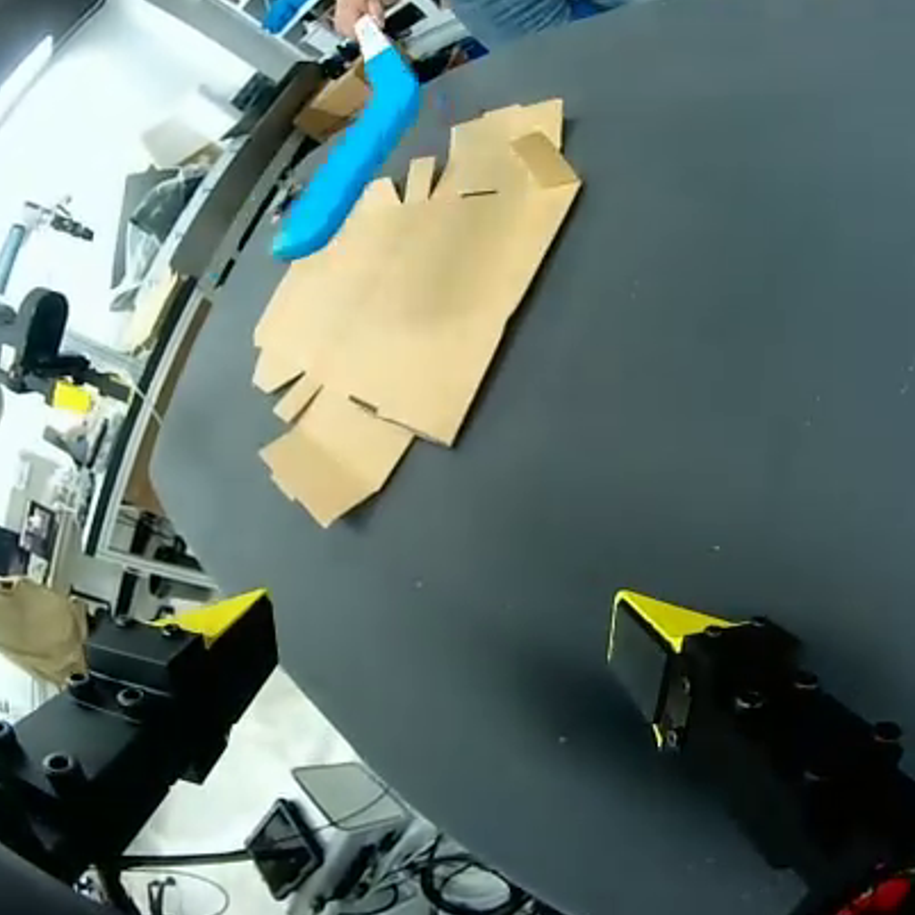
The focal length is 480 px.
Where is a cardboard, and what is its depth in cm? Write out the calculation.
Location: (342, 451)
Endpoints: (293, 496), (372, 418)
Size in pixels = √((372 − 293)² + (496 − 418)²) = 111 px
Physical size ≈ 8.0 cm
Distance from the camera = focal length × physical size / size in pixels = 480 × 8.0 / 111 = 34.6 cm
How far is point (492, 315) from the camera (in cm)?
29.6
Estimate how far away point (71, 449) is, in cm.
140.9
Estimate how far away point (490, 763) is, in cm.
18.3
